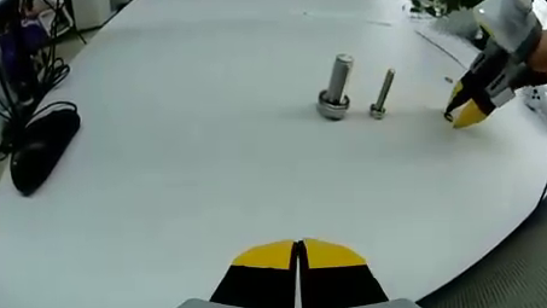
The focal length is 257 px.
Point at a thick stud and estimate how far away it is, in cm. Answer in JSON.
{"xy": [337, 86], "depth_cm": 26.1}
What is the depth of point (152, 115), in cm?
24.7
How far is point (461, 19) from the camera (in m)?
0.779
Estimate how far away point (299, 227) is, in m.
0.178
